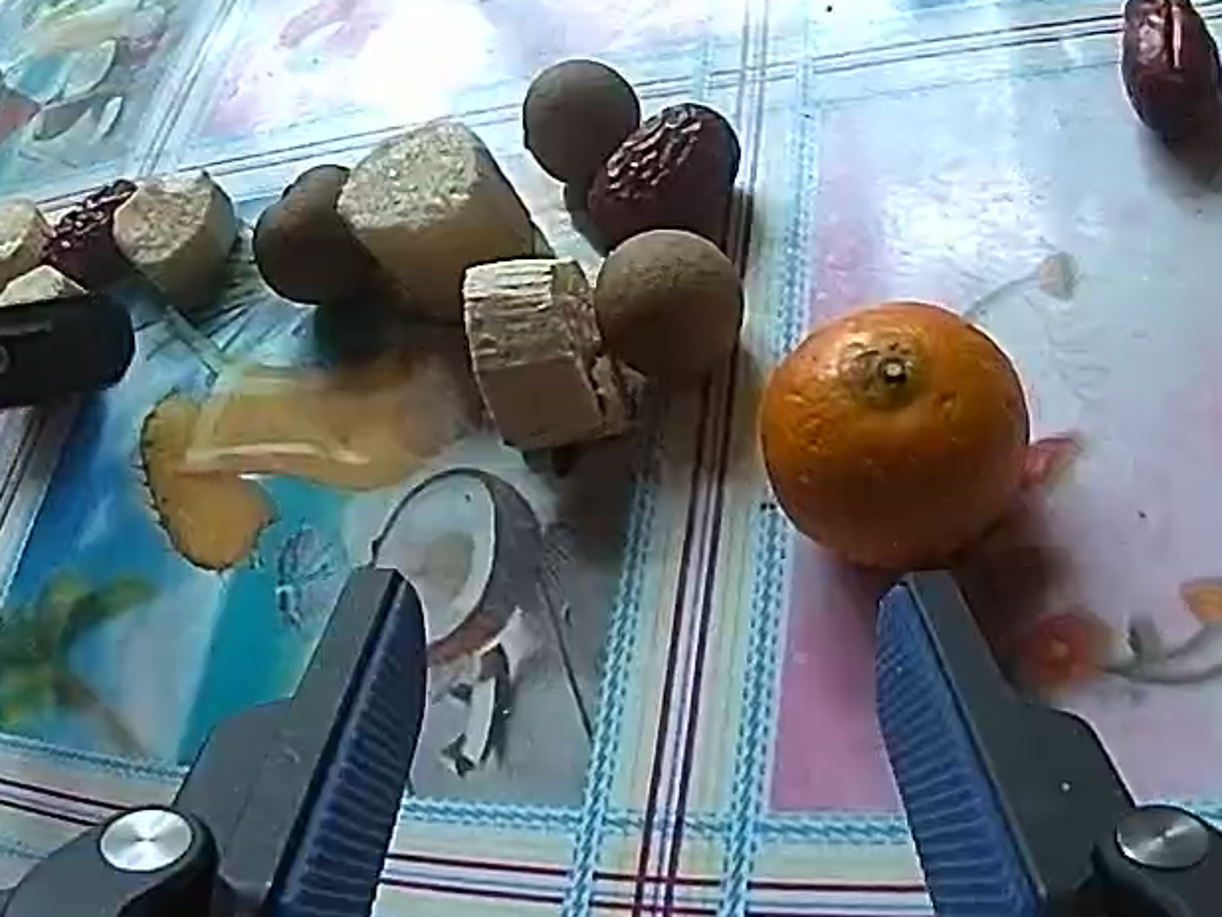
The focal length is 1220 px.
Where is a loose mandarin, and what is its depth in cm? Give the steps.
Pixel: (896, 430)
Endpoints: (766, 472), (1029, 406)
Apparent size = sqrt((1029 - 766)^2 + (472 - 406)^2) = 271 px
Actual size: about 3.4 cm
Distance = focal length * actual size / apparent size = 1220 * 3.4 / 271 = 15.3 cm
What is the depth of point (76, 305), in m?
0.214
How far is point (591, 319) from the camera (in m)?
0.183
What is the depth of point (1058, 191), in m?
0.187
